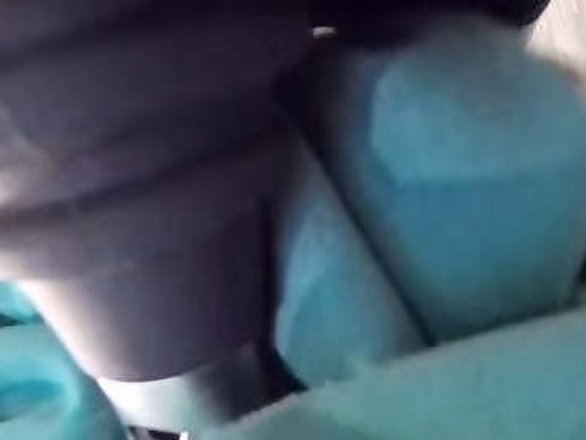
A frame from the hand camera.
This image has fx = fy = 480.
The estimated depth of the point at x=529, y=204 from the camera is 6.2 centimeters.
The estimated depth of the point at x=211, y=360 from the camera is 6.5 centimeters.
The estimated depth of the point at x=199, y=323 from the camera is 6.3 centimeters.
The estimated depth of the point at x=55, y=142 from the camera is 5.2 centimeters.
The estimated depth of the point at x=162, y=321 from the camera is 6.2 centimeters.
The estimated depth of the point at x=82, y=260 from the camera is 5.6 centimeters.
